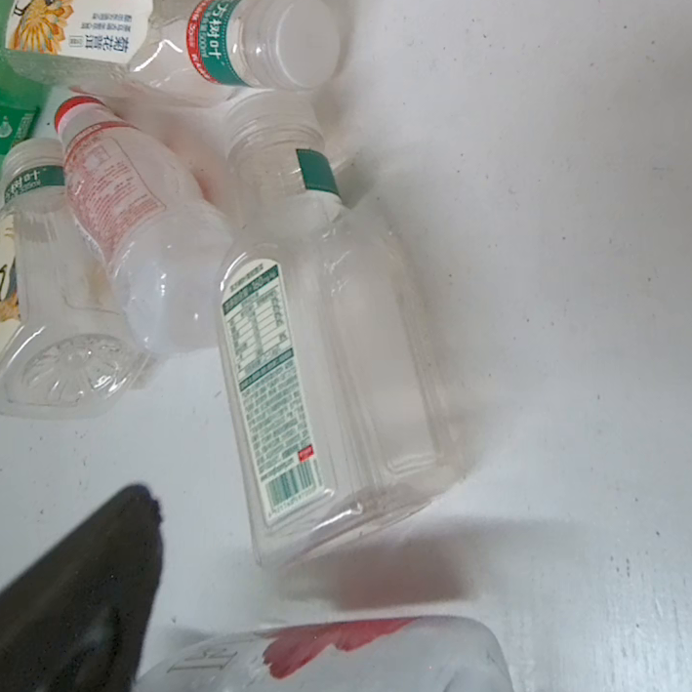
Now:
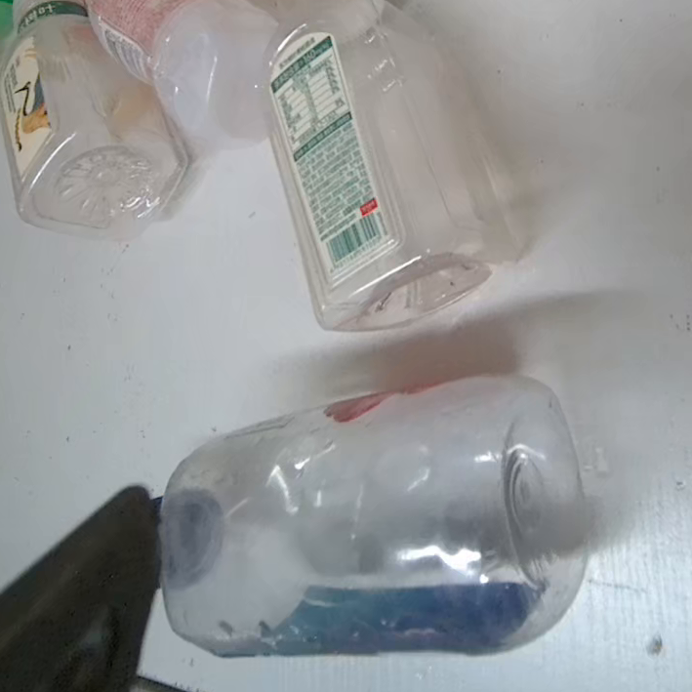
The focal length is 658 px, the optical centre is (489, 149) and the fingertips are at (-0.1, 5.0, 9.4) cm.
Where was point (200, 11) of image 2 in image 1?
[158, 226]
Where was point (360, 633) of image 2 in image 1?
out of view
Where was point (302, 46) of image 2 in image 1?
[250, 272]
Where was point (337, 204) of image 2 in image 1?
[276, 445]
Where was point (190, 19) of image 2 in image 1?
[149, 234]
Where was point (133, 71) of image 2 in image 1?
[101, 266]
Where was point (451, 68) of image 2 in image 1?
[404, 268]
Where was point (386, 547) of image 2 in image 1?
out of view
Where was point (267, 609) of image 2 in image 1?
out of view
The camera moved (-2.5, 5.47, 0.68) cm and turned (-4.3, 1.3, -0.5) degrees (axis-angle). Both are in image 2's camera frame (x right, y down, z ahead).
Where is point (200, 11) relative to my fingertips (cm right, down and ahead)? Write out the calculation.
Match in image 1: (158, 226)
Lens distortion: small, but non-square pixels can throw off triangulation
Depth by eye ~ 25.9 cm
Right of the camera ~ -11.4 cm
Down from the camera ~ -5.1 cm
Offset = (right, down, depth) - fingertips = (-11.4, -5.1, 25.9) - (-0.1, 5.0, 9.4) = (-11.3, -10.1, 16.5) cm
Between the fingers? no
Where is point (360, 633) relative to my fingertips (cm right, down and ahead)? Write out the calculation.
Match in image 1: out of view, so can't triangulate
Depth by eye ~ 17.6 cm
Right of the camera ~ -3.5 cm
Down from the camera ~ 12.2 cm
Offset = (right, down, depth) - fingertips = (-3.5, 12.2, 17.6) - (-0.1, 5.0, 9.4) = (-3.4, 7.2, 8.2) cm
Between the fingers? no
